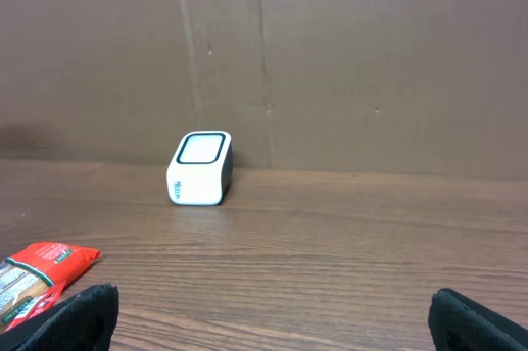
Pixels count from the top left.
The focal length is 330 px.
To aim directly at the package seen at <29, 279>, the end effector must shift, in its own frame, down.
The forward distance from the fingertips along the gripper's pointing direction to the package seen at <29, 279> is 7.8 in.
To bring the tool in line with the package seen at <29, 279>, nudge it left.
